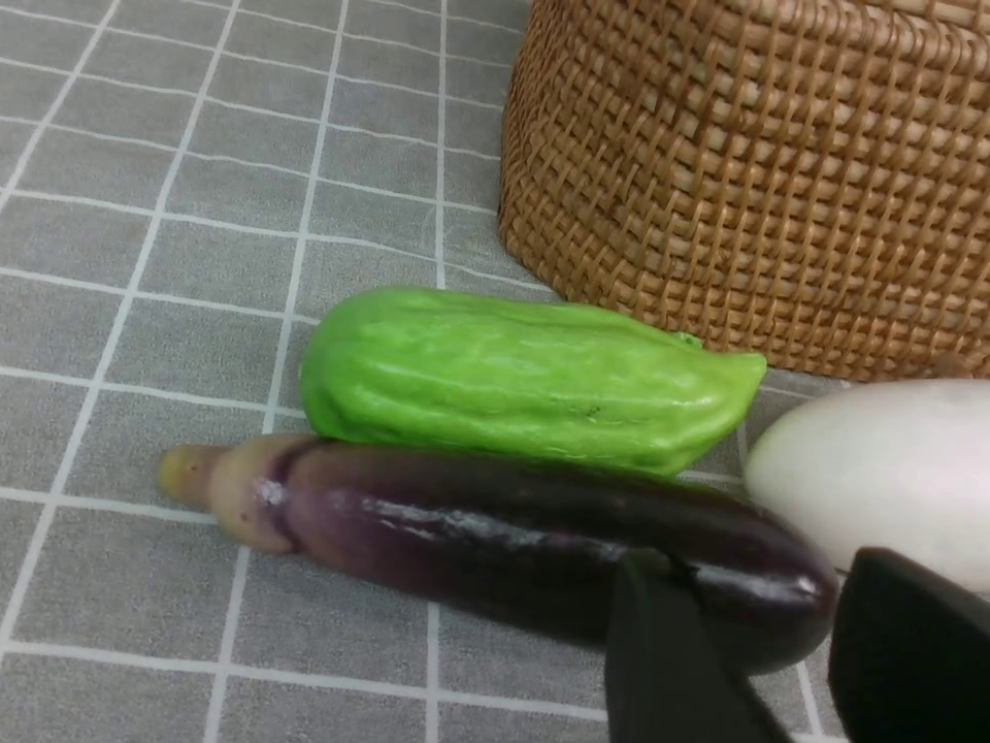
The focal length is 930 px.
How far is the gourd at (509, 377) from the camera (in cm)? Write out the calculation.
Actual span ≈ 12.1 cm
Opposite edges: (303, 355), (750, 404)
Span in the image = √((750 - 303)² + (404 - 355)²) = 450 px
Depth = focal length × actual span / span in the image = 930 × 12.1 / 450 = 25.0 cm
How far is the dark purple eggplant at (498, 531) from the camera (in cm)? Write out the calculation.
Actual span ≈ 3.6 cm
Opposite edges: (484, 616), (510, 460)
Span in the image = √((510 - 484)² + (616 - 460)²) = 158 px
Depth = focal length × actual span / span in the image = 930 × 3.6 / 158 = 21.2 cm
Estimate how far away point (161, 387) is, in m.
0.275
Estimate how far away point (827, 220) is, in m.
0.289
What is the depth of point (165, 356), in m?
0.284
